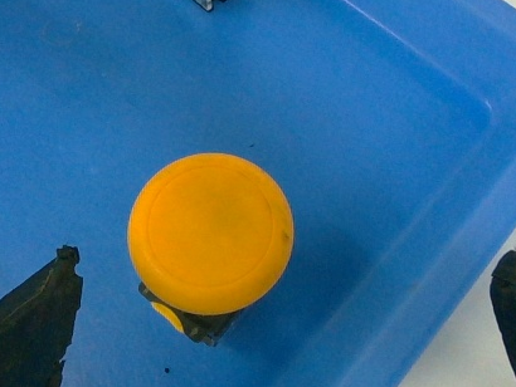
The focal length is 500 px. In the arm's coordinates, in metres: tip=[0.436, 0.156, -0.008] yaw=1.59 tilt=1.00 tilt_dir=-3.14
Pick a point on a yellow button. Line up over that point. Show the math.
Yellow button: at (209, 233)
Going straight down, the gripper lands at: (277, 283)
Offset right in the picture ≈ -0.016 m
Offset up in the picture ≈ 0.010 m
Picture right, in the arm's axes = (cos(yaw), sin(yaw)) = (cos(1.59), sin(1.59)) = (-0.019, 1.000)
Picture up, in the arm's axes = (-sin(yaw), cos(yaw)) = (-1.000, -0.019)
Move = offset right × picture right + offset up × picture up = -0.016 × (-0.019, 1.000) + 0.010 × (-1.000, -0.019) = (-0.010, -0.016) m
Goal = tip + move = (0.436, 0.156) + (-0.010, -0.016) = (0.426, 0.140) m
Length of the move = √((-0.010)² + (-0.016)²) = 0.019 m
Lined up to begin with (within 0.02 m)? 0.019 < 0.02, so yes
